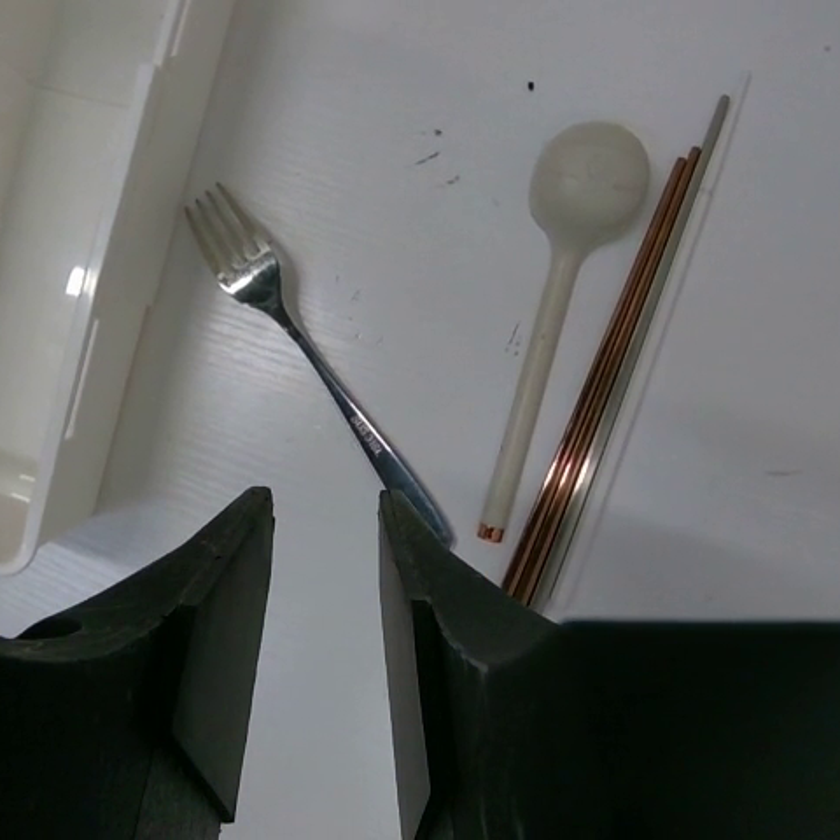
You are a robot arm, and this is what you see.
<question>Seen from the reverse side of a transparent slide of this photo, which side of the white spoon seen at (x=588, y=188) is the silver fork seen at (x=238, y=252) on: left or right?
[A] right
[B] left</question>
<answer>[A]</answer>
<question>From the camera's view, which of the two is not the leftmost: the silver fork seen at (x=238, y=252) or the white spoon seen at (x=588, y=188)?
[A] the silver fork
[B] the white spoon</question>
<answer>[B]</answer>
